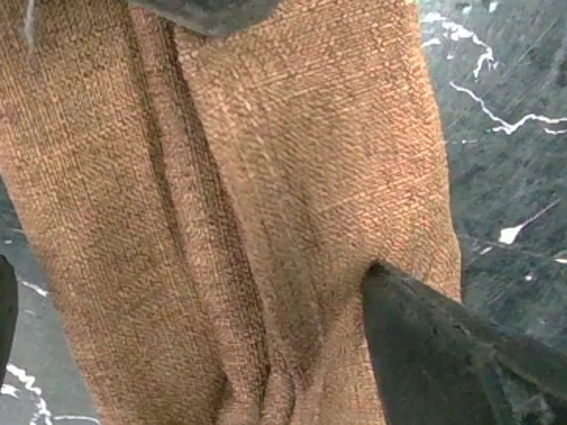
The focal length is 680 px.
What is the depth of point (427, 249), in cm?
15.2
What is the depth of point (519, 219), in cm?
17.2
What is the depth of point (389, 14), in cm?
13.5
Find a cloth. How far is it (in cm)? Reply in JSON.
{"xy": [225, 166], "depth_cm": 14.0}
